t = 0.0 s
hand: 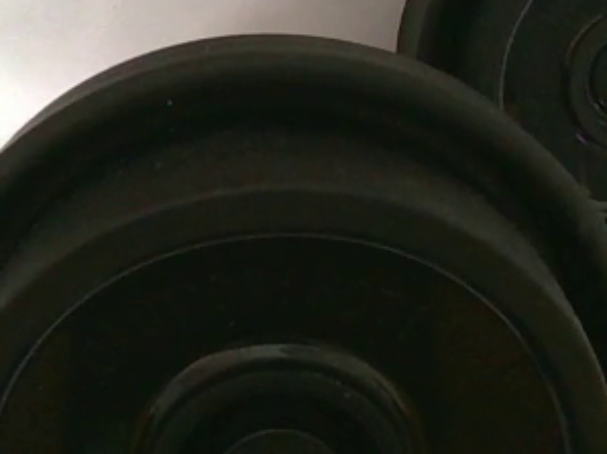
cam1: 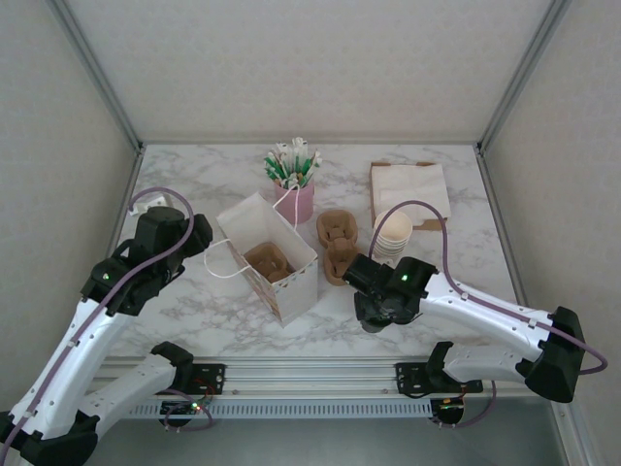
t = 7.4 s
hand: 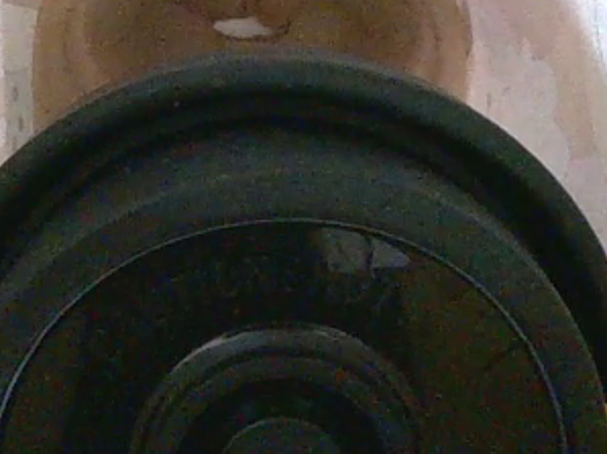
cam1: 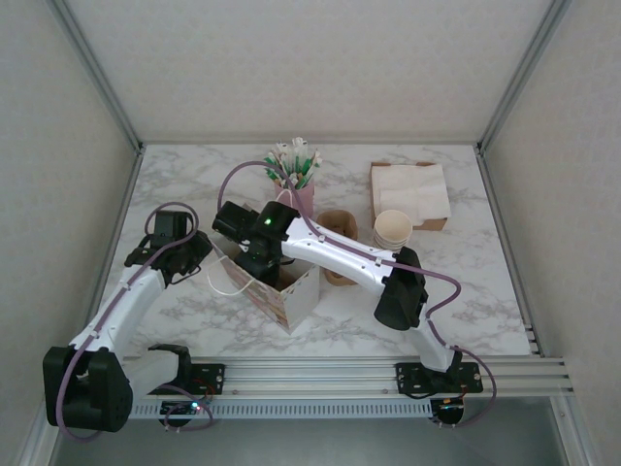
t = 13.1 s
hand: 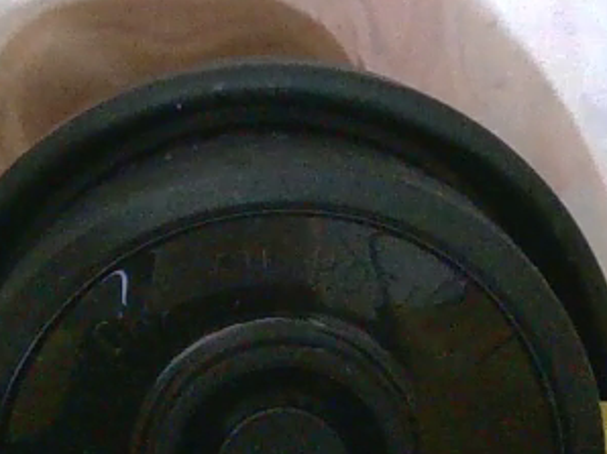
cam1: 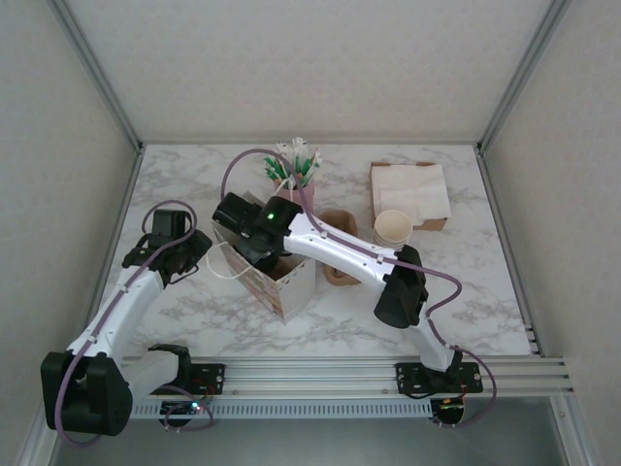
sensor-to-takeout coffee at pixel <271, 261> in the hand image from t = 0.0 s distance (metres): 0.074
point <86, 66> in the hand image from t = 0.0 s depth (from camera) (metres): 0.188
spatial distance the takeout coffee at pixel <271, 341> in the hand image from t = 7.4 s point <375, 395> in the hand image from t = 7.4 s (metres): 0.011
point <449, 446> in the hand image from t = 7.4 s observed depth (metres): 0.082
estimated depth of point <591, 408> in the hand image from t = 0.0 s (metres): 0.080
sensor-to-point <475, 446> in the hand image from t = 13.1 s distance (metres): 0.081
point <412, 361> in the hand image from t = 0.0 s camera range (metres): 0.078
